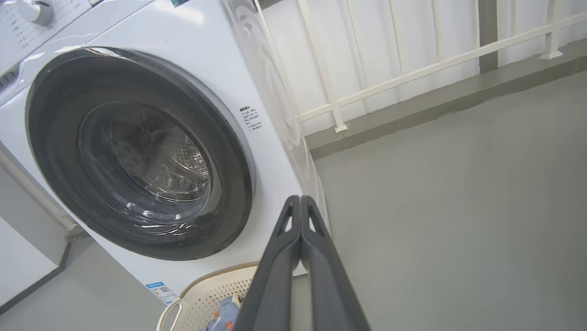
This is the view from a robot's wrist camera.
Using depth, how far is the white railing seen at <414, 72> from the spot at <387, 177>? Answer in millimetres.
591 millimetres

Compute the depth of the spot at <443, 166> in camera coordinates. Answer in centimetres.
79.8 centimetres

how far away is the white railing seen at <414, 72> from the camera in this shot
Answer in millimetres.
1094 millimetres

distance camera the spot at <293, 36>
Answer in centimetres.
106.0 centimetres

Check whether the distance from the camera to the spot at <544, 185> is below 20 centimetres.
No

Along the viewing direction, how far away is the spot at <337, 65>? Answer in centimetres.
113.4 centimetres

